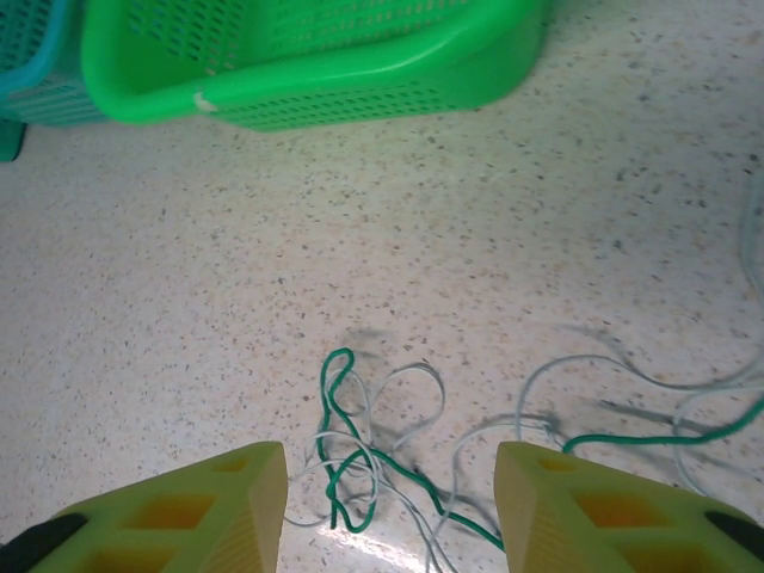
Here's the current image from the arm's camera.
remaining TCP advance to the green basket seen at 208,47?
Options: 14.1 centimeters | 27.5 centimeters
27.5 centimeters
the move, not forward, that aims the claw at the green basket seen at 208,47?
Options: right 11.8 centimeters / down 8.1 centimeters | left 11.8 centimeters / up 8.1 centimeters | left 11.8 centimeters / down 8.1 centimeters | right 11.8 centimeters / up 8.1 centimeters
left 11.8 centimeters / up 8.1 centimeters
From the fingertips, how far forward (along the gripper axis) is the teal basket seen at 30,68?
Options: 35.7 centimeters | 21.7 centimeters | 58.8 centimeters
21.7 centimeters
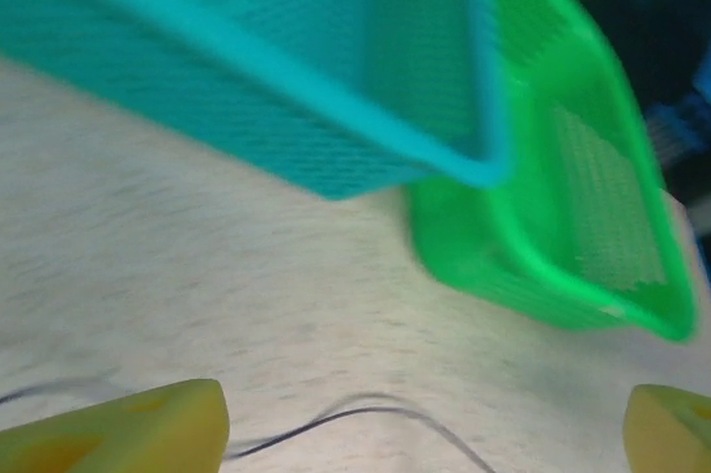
remaining TCP advance to the teal basket seen at 309,41?
Options: 7.3 centimeters | 15.1 centimeters | 31.1 centimeters
31.1 centimeters
the move, not forward, that aims the claw at the teal basket seen at 309,41?
Options: left 8.5 centimeters / up 2.4 centimeters | left 8.5 centimeters / down 2.4 centimeters | right 8.5 centimeters / down 2.4 centimeters | right 8.5 centimeters / up 2.4 centimeters
left 8.5 centimeters / up 2.4 centimeters
From the fingertips, how far forward (along the gripper axis) is the green basket seen at 570,246?
Options: 20.6 centimeters | 36.2 centimeters
36.2 centimeters
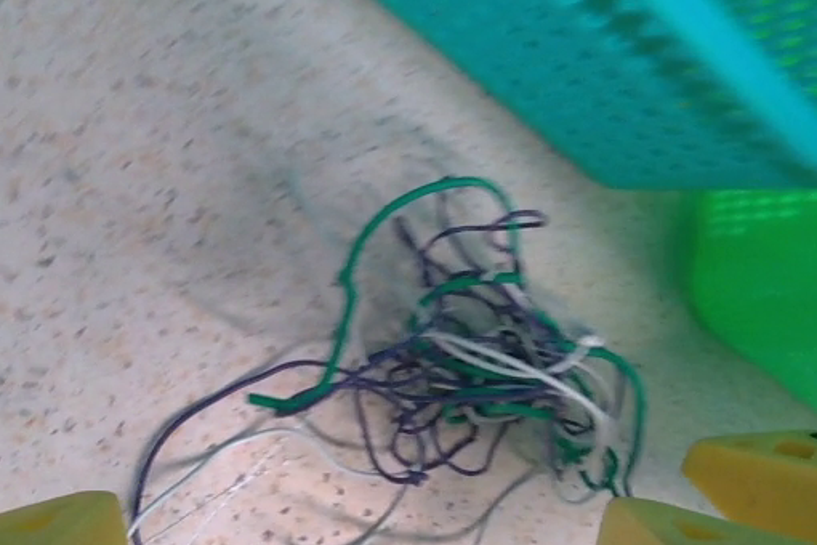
remaining TCP advance to the green basket seen at 777,265?
Options: 31.5 centimeters | 17.0 centimeters
17.0 centimeters
the move, not forward, that aims the claw at the teal basket seen at 631,37?
Options: left 7.6 centimeters / down 5.9 centimeters | right 7.6 centimeters / up 5.9 centimeters | right 7.6 centimeters / down 5.9 centimeters | left 7.6 centimeters / up 5.9 centimeters
right 7.6 centimeters / up 5.9 centimeters
From the fingertips, how far forward (along the gripper axis) is the teal basket seen at 631,37?
Options: 41.2 centimeters | 22.7 centimeters | 12.5 centimeters
12.5 centimeters
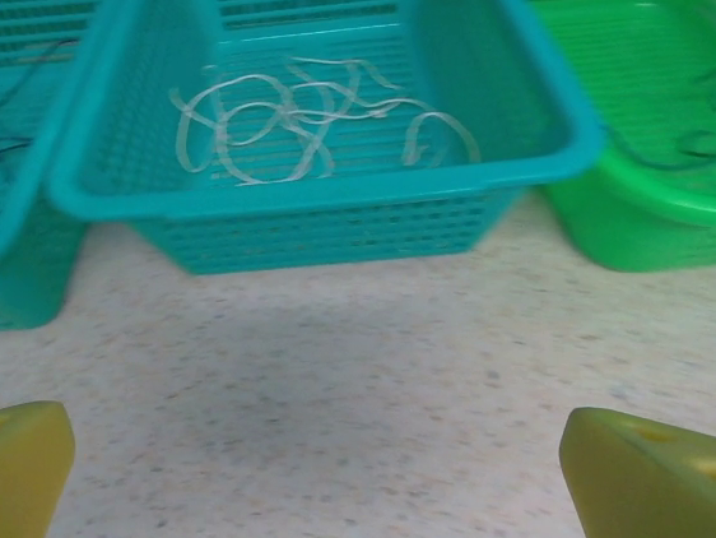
remaining TCP advance to the teal basket seen at 433,14?
Options: 12.9 centimeters | 7.3 centimeters | 22.8 centimeters | 40.3 centimeters
40.3 centimeters
the move, not forward, that aims the claw at the teal basket seen at 433,14?
Options: right 9.9 centimeters / down 6.0 centimeters | left 9.9 centimeters / up 6.0 centimeters | right 9.9 centimeters / up 6.0 centimeters | left 9.9 centimeters / down 6.0 centimeters
right 9.9 centimeters / up 6.0 centimeters
